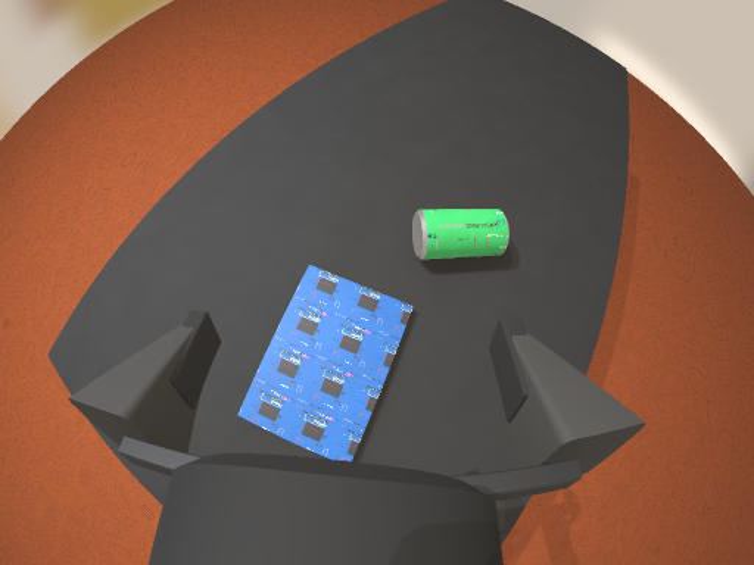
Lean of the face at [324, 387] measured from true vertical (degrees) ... 90
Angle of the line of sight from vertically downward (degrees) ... 22
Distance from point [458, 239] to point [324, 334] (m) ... 0.203
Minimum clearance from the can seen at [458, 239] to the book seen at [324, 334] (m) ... 0.062
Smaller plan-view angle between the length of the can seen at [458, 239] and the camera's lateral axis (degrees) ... 6
